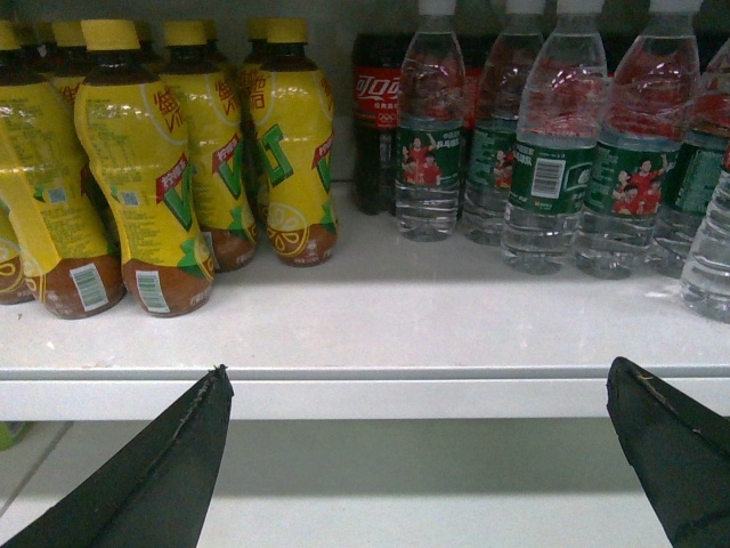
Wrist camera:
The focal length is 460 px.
Query: left or right of the jaws: the yellow teas at <149, 171>
1) left
2) right
Result: 1
Query: After going 8.8 centimeters forward, am I still short of the yellow teas at <149, 171>?
1) Yes
2) No
Result: 1
